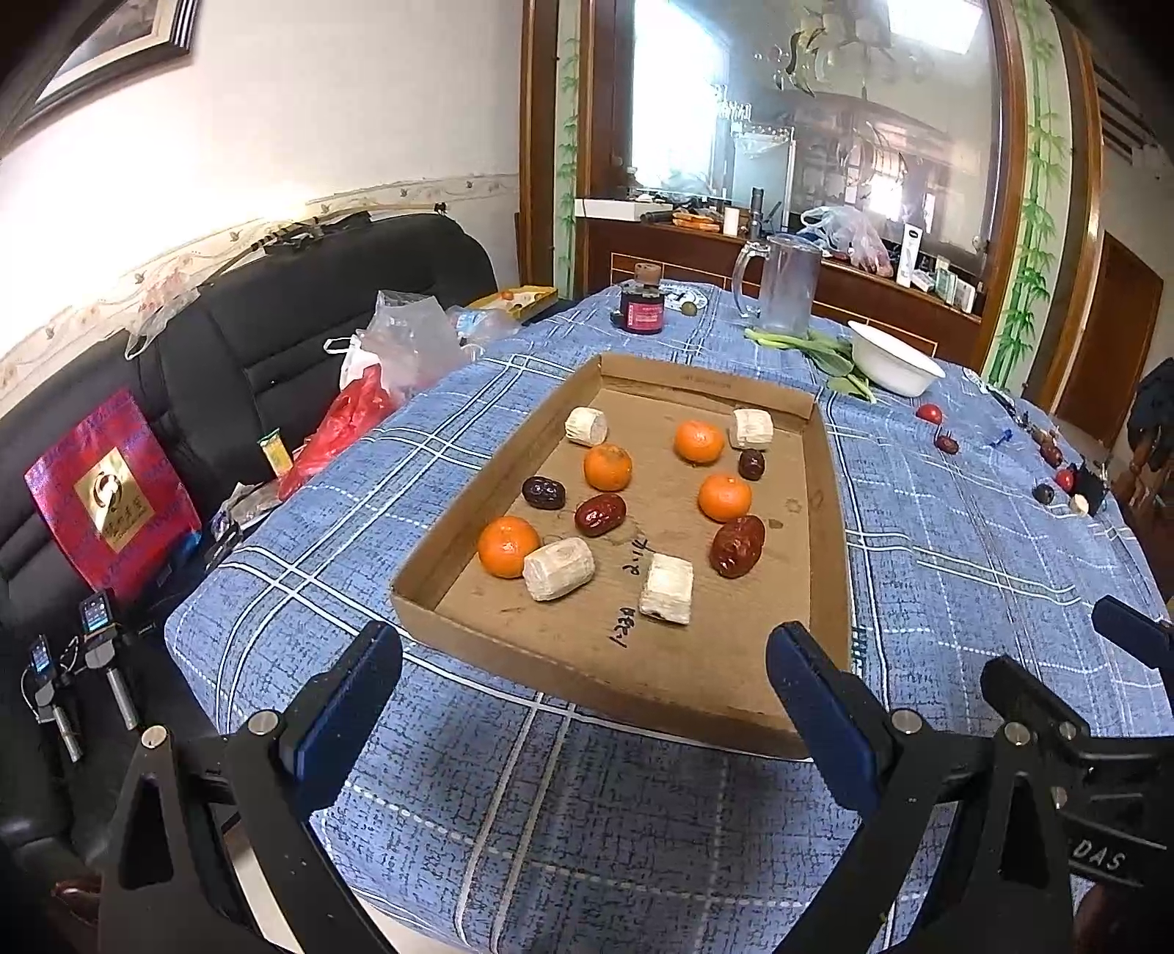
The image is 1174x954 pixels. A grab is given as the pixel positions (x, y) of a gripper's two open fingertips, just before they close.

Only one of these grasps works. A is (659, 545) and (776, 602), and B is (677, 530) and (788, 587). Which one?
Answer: B

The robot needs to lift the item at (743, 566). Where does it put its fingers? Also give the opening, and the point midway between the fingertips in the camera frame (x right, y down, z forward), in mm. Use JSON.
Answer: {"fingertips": [[704, 531], [770, 574]], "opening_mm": 48, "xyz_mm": [88, 34, 248]}

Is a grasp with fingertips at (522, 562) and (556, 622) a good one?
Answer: Yes

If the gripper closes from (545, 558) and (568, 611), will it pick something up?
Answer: Yes

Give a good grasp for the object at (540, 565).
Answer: [[497, 606], [619, 561]]

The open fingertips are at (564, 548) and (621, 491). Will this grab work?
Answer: No

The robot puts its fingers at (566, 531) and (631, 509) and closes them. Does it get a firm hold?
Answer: Yes

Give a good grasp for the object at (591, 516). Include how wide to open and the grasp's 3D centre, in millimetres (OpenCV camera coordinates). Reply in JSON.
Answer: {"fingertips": [[575, 500], [627, 539]], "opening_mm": 45, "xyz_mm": [9, 15, 267]}

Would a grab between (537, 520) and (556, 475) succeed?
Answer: Yes

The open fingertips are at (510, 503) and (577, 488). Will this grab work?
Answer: No

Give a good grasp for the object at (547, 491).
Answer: [[536, 525], [549, 470]]

